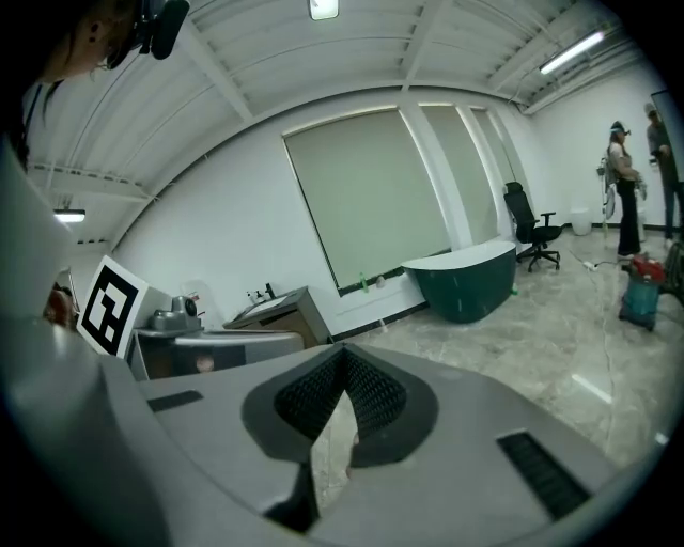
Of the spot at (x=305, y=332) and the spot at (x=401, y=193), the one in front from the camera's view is the spot at (x=305, y=332).
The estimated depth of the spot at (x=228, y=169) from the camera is 4.9 ft.
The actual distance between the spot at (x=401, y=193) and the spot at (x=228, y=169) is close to 6.9 ft.
